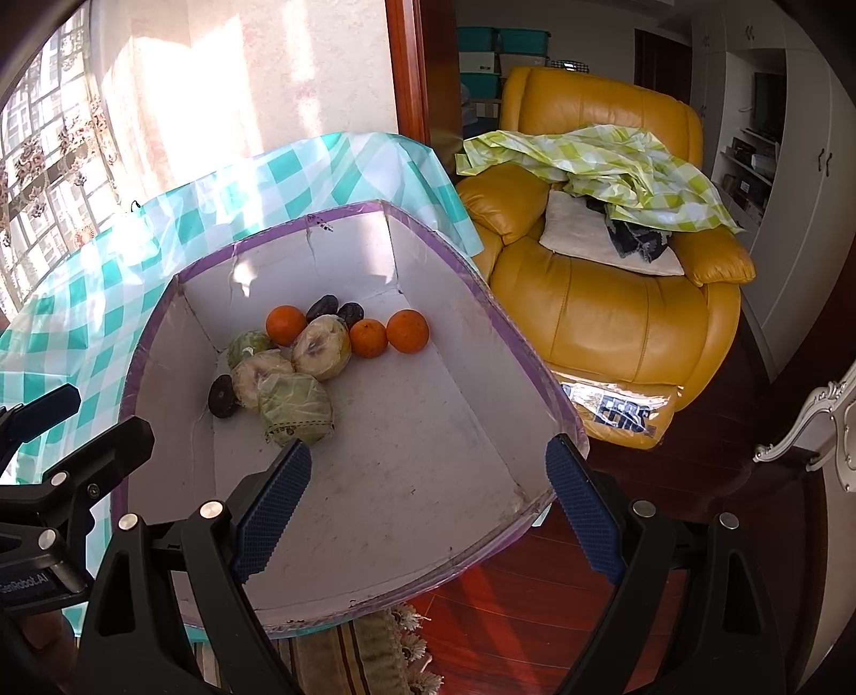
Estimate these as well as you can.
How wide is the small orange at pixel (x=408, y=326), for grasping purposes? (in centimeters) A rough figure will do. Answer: 4 cm
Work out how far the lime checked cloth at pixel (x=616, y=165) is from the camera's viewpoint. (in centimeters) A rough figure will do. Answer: 72 cm
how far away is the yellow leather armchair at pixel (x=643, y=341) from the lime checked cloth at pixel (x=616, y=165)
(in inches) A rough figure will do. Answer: 20 in
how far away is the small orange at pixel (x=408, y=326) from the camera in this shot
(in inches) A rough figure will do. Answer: 12 in
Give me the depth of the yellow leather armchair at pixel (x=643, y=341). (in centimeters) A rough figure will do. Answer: 68 cm
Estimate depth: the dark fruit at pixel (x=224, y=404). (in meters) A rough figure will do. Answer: 0.26 m
